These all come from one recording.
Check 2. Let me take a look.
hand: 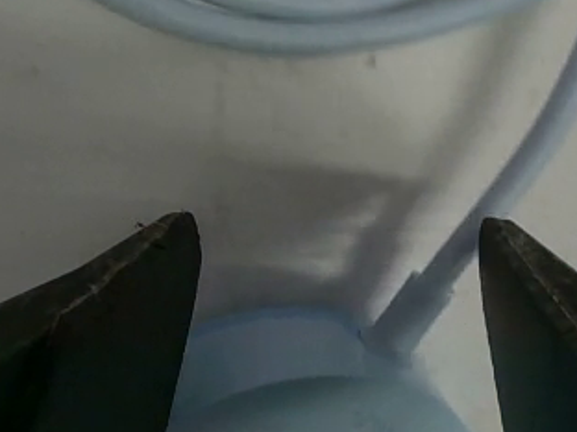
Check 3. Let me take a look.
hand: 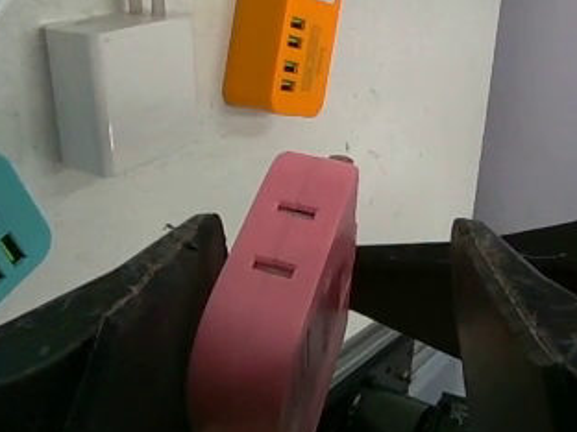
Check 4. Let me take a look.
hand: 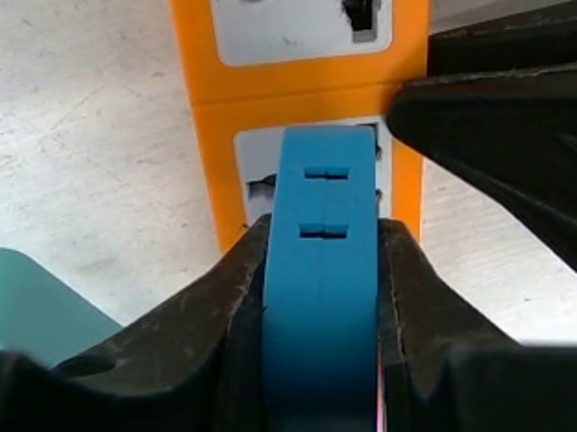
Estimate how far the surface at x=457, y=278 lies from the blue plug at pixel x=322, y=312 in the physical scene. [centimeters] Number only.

15.3

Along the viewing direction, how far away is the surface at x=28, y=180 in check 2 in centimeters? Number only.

14.4

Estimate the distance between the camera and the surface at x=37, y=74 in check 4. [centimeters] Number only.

17.5

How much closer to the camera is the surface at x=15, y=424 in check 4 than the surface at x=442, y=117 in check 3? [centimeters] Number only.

58.0

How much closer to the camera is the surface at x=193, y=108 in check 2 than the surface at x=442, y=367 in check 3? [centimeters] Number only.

60.3

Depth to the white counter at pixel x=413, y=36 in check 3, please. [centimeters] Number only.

53.1

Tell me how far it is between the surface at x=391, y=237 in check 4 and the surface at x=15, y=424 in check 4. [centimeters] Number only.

9.6

